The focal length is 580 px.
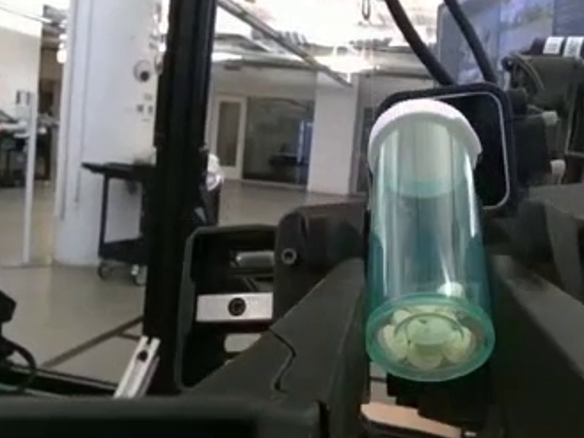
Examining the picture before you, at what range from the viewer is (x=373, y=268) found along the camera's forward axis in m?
0.102

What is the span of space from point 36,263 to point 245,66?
7.509ft

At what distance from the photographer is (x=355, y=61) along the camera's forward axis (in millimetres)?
4908

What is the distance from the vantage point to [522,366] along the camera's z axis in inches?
3.14

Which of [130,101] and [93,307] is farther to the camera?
[130,101]

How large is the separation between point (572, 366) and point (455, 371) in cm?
3.1

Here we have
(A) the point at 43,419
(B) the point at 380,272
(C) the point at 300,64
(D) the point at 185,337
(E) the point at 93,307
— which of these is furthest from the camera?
(C) the point at 300,64

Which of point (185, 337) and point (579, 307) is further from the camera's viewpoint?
point (185, 337)

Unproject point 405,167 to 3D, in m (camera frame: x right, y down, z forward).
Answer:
(0.023, -0.010, 0.111)

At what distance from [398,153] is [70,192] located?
13.896 feet

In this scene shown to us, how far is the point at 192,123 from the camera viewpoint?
0.552 meters

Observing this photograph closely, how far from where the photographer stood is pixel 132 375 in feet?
1.849

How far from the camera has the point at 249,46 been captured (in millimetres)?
5036

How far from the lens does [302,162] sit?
507.2 cm

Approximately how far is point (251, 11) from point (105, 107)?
5.294 feet

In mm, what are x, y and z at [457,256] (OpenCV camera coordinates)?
(28, 6, 96)

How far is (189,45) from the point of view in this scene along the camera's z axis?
0.543 m

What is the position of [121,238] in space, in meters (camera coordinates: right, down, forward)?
(-1.159, 0.128, 4.149)

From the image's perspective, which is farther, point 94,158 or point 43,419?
point 94,158

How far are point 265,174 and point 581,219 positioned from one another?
196.81 inches

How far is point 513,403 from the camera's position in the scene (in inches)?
3.31

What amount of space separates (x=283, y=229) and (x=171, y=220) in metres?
0.388

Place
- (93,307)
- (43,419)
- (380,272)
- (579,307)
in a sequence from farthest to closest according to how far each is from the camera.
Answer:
(93,307) > (380,272) > (579,307) > (43,419)
